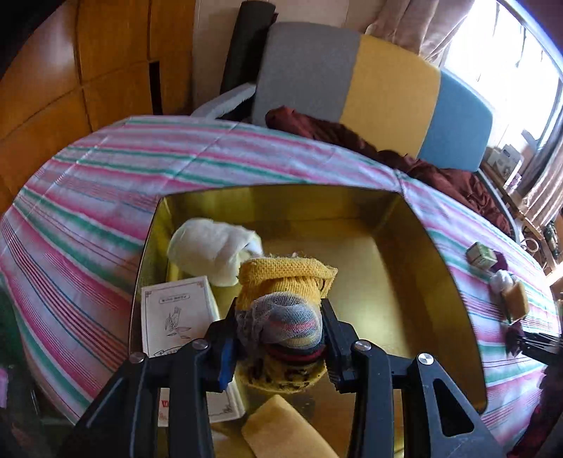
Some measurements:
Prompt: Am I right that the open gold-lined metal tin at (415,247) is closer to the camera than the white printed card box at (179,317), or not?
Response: no

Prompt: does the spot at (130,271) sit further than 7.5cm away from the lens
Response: yes

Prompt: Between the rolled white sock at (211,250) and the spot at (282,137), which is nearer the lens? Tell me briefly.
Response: The rolled white sock at (211,250) sits closer.

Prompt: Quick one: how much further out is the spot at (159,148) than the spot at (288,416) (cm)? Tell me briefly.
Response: My estimate is 23.7cm.

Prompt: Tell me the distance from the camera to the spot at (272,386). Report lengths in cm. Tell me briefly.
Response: About 8.9cm.

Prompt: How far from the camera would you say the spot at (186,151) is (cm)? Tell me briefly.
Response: It's 32.3cm away.

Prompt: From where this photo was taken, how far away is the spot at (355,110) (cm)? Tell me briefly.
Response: About 70.8cm.

